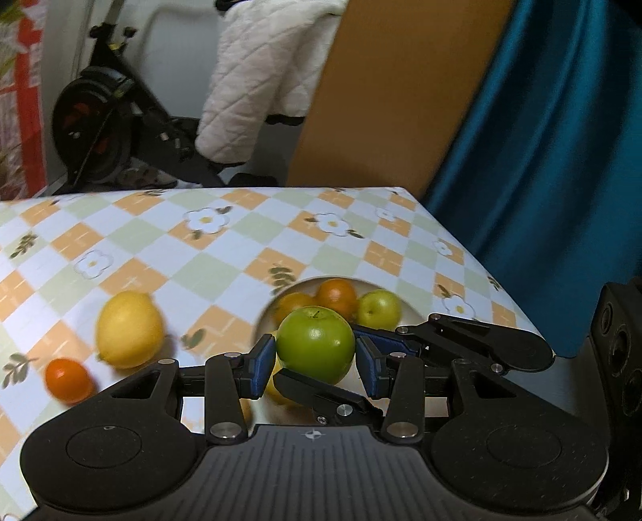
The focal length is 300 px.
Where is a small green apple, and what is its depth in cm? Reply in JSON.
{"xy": [379, 309], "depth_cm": 27.7}
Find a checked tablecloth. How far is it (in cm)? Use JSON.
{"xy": [225, 257], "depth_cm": 32.6}
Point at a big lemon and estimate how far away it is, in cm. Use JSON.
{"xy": [129, 329], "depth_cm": 18.1}
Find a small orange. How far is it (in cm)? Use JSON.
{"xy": [66, 379], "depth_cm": 15.0}
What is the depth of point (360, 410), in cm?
10.6
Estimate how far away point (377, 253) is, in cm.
41.3
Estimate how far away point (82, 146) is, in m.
0.837
